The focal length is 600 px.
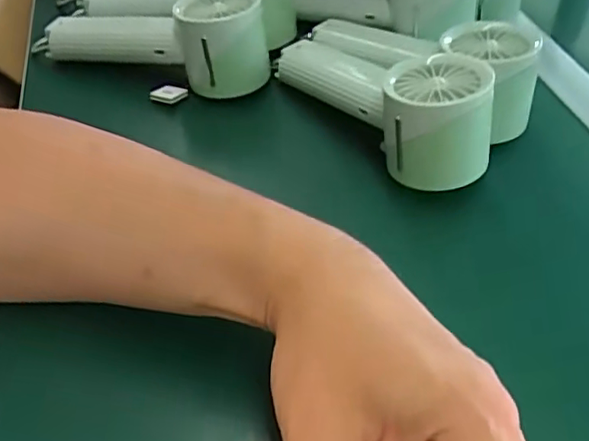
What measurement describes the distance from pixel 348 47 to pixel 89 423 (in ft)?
1.03

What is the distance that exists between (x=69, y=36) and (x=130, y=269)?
30.1 centimetres

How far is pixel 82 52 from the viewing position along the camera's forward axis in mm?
481

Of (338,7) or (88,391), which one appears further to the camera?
(338,7)

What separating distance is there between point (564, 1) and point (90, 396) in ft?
3.43

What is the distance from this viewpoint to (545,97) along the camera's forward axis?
0.40m

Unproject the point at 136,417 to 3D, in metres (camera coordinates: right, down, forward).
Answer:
(-0.075, 0.093, 0.283)

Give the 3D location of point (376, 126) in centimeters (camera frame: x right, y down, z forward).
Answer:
(5.3, -6.1, 38.7)

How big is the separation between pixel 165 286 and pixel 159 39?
0.24 m

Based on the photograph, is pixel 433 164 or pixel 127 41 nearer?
pixel 433 164

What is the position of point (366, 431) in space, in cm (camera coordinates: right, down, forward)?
(2.3, 6.8, 19.3)

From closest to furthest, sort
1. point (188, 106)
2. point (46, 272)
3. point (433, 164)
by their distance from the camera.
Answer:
point (46, 272) < point (433, 164) < point (188, 106)

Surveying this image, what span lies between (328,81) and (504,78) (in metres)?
0.13

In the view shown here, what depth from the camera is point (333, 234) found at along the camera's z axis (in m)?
0.25

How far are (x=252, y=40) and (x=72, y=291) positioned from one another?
221 millimetres

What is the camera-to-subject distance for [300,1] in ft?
1.65

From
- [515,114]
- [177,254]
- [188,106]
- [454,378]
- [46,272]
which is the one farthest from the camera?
[188,106]

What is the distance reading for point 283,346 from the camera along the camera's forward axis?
0.713ft

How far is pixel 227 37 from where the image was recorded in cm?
41.3

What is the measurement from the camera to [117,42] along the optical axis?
1.532ft

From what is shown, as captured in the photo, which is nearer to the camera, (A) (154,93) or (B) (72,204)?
(B) (72,204)

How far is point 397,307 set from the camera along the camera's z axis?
21.3 centimetres

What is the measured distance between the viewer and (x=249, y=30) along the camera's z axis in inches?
16.07
